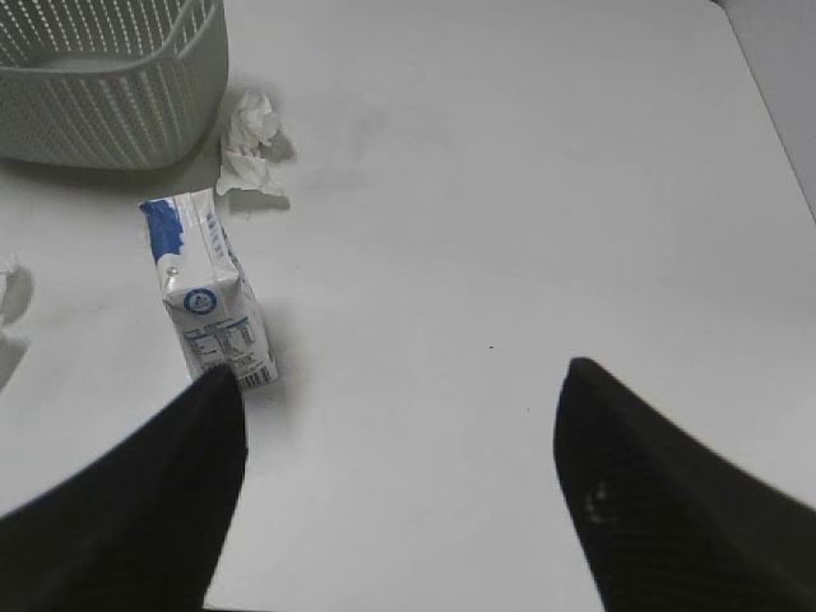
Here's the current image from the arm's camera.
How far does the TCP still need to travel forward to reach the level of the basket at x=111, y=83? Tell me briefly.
Roughly 281mm ahead of the tips.
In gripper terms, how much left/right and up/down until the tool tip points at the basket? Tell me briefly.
Approximately 162mm left and 28mm up.
